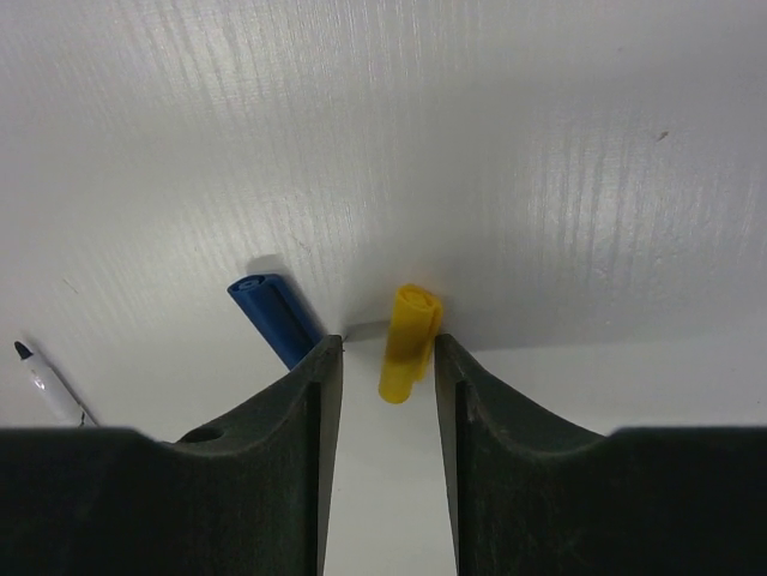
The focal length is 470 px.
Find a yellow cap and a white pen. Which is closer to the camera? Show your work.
Yellow cap: at (416, 317), depth ~ 13.4 cm
White pen: at (70, 413), depth ~ 18.7 cm
Comparison: 13.4 < 18.7
Answer: yellow cap
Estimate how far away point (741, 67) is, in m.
0.097
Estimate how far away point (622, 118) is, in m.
0.105
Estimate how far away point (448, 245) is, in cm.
12.9
